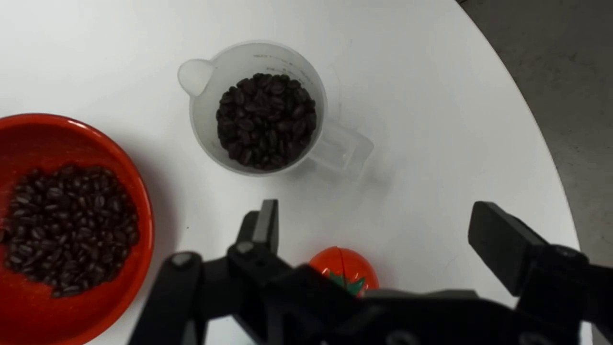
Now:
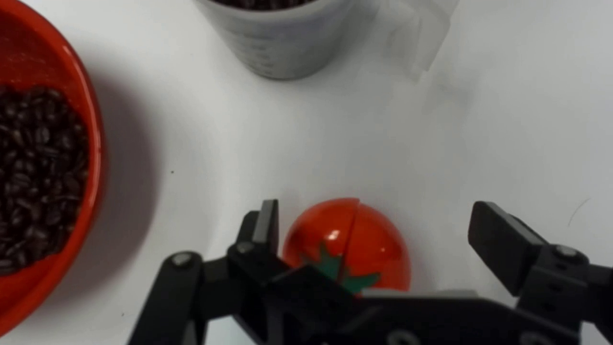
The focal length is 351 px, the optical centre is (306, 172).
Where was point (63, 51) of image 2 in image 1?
[129, 167]
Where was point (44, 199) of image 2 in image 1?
[99, 244]
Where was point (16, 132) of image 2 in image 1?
[81, 198]
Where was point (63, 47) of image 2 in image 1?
[129, 165]
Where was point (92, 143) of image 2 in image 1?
[146, 224]
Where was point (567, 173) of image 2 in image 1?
[446, 241]
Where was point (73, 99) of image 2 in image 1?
[120, 177]
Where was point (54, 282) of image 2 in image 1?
[122, 309]
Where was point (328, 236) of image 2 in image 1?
hidden
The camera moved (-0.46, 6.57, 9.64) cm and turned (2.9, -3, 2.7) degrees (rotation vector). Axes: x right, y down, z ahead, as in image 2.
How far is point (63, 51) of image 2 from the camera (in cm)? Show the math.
In image 1: (129, 167)
Lens distortion: small
With the camera's turn undone = (129, 167) rotated by (-2.9, 3, -2.7) degrees = (152, 192)
Shift in y = 192 − 51 = 141 px
Pixels from centre = 192 − 172 = 20 px
Depth = (focal length × move down − pixels from centre × move ahead) ÷ shift = (351 × 6.57 − 20 × 9.64) ÷ 141 = (2306.07 − 192.8) ÷ 141 = 2113.27 ÷ 141 = 15.0 cm
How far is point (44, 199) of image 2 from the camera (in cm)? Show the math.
In image 1: (99, 244)
Lens distortion: small
With the camera's turn undone = (99, 244) rotated by (-2.9, 3, -2.7) degrees = (125, 270)
Shift in x = 125 − 44 = 81 px
Pixels from centre = 125 − 306 = -181 px
Depth = (focal length × move right − pixels from centre × move ahead) ÷ shift = (351 × (-0.46) − (-181) × 9.64) ÷ 81 = (-161.46 − (-1744.84)) ÷ 81 = 1583.38 ÷ 81 = 19.5 cm
